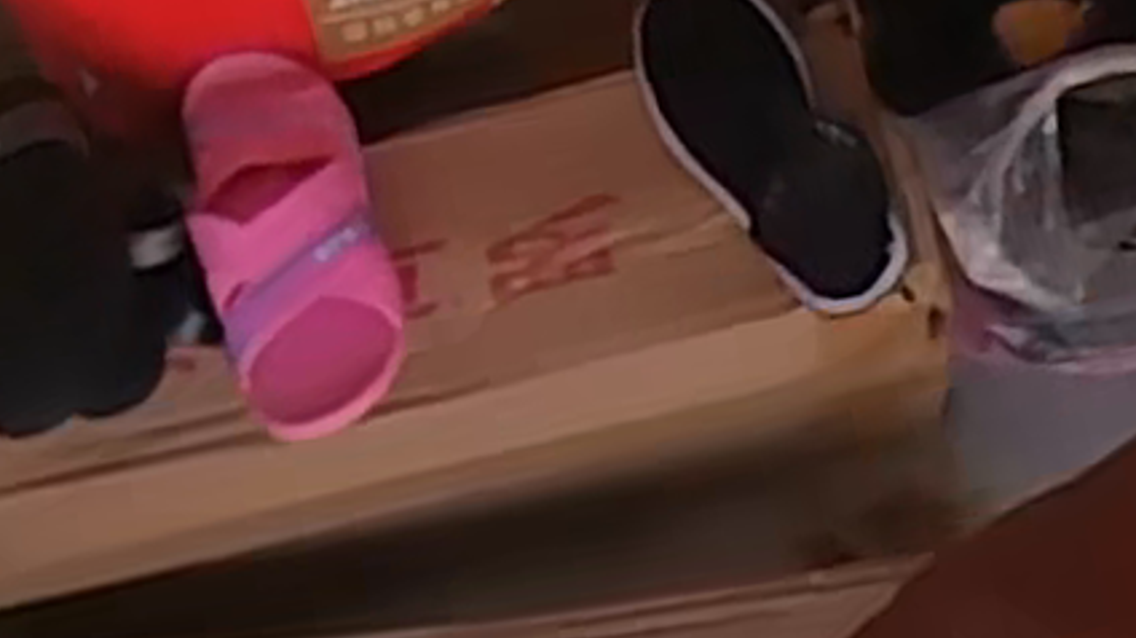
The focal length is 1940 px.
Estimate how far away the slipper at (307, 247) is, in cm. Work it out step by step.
Edge pixels: (233, 58), (346, 429)
Physical size parallel to the image plane ≈ 21.0 cm
Size in pixels = sqrt((346 - 233)^2 + (429 - 58)^2) = 388 px
Depth = focal length * physical size / size in pixels = 1940 * 21.0 / 388 = 105.0 cm
